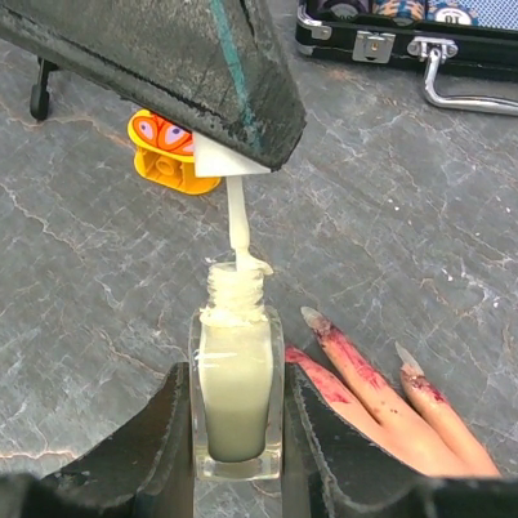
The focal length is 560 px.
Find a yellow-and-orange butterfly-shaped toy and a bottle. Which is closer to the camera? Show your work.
Yellow-and-orange butterfly-shaped toy: at (160, 138), depth ≈ 35.5 cm
Bottle: at (236, 335), depth ≈ 11.8 cm
Compare the depths: 11.8 < 35.5
Answer: bottle
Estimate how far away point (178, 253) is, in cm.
35.2
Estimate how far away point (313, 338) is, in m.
0.33
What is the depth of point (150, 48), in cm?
10.1
